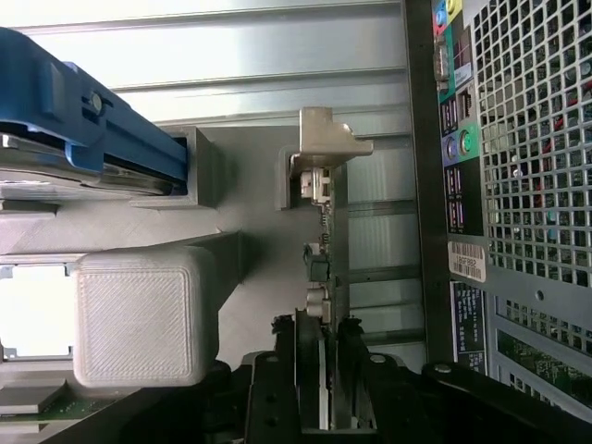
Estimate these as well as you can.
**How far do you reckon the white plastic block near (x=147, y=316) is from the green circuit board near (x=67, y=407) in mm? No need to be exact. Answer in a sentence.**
I'd say 176mm.

